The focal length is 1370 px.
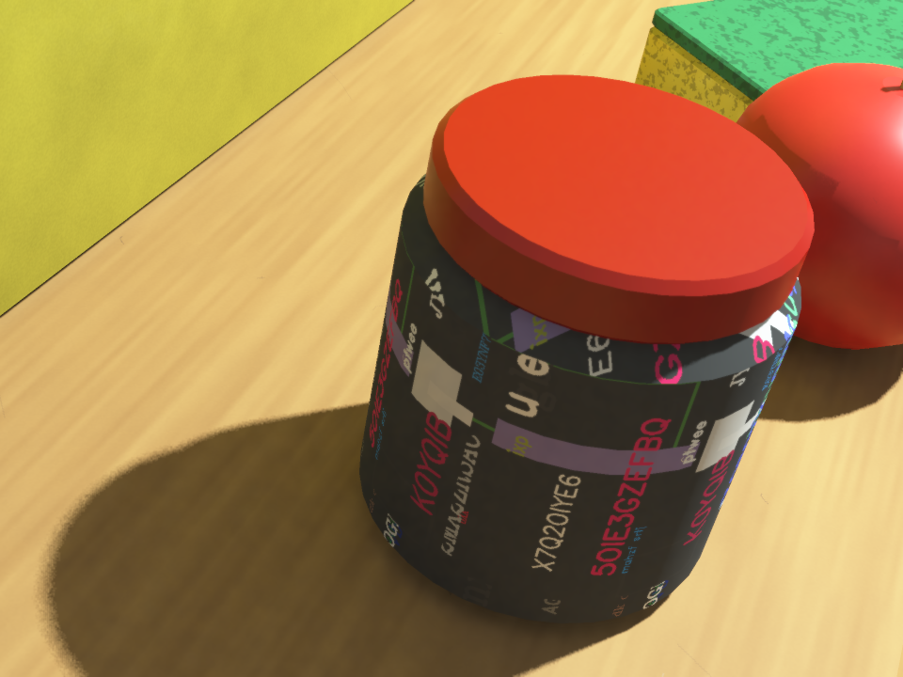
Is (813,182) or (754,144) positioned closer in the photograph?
(754,144)

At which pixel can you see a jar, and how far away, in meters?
(578, 343), 0.254 meters

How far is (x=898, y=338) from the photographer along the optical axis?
1.241 feet

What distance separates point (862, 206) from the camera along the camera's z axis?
13.86 inches

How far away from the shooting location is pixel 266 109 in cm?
44.5

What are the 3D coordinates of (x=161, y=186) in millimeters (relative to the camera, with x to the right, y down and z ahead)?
(-84, -44, 400)

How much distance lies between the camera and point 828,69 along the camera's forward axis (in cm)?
38.0

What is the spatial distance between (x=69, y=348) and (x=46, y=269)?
0.085ft

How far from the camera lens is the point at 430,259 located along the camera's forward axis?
26.8 cm

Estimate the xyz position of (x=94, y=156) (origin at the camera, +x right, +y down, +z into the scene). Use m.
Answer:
(-0.093, -0.048, 0.359)

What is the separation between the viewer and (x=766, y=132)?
0.370 m

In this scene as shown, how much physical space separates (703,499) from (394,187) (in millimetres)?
178

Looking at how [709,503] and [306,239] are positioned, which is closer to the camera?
[709,503]

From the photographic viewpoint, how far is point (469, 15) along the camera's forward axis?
1.748 ft

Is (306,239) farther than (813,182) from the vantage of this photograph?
Yes

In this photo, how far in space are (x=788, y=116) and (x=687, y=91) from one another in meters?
0.108

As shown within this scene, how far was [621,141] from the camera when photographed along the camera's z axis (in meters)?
0.281
